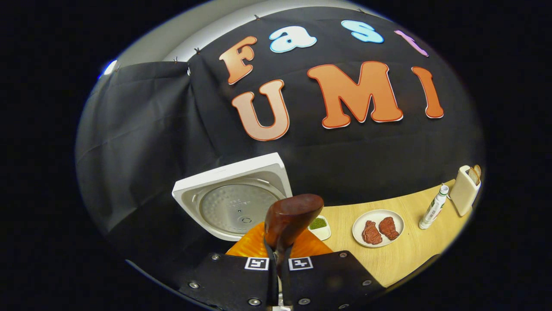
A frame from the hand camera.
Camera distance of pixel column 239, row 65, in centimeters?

~56.9 cm

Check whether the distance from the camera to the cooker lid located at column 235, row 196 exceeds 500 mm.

No

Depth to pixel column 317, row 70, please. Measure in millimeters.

~452 mm

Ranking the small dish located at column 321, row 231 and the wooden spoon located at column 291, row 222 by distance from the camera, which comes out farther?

The small dish

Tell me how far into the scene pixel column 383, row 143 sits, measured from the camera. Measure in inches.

~18.4 in

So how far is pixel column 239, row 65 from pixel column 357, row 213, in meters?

~1.013 m

